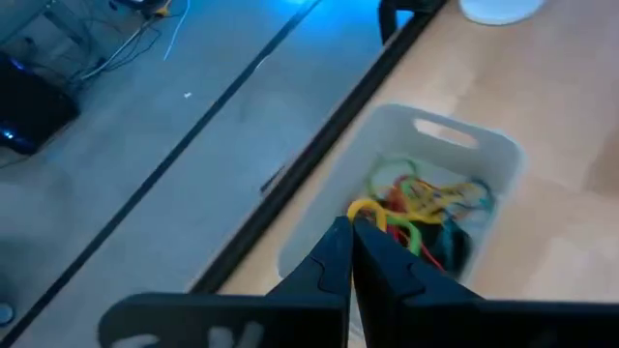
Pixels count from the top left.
Order the spot at [483, 188] and the spot at [218, 15] by distance to the camera: which is closest? Tell me briefly.

It's the spot at [483, 188].

Find the depth of the spot at [384, 151]. Use mm. Tell me briefly.

I'd estimate 345 millimeters.

In this picture, how far from the camera is the spot at [268, 237] (mm)? Tell me briefly.

I'd estimate 362 millimeters.

I want to know how far the bin at [491, 154] is from the spot at [603, 181]. Use mm. Tell me briefly.

roughly 114 millimeters

Give the 3D distance separating the spot at [483, 188] and the spot at [218, 15]. Use mm. Tell me briefly.

2270 millimeters

Between the spot at [42, 264] and the spot at [600, 208], which is further from where the shot was taken? Tell me briefly.

The farther one is the spot at [42, 264].

Looking at this photo, what's the depth of the bin at [491, 154] (mm)? Tell me briefly.

Depth: 271 millimeters.

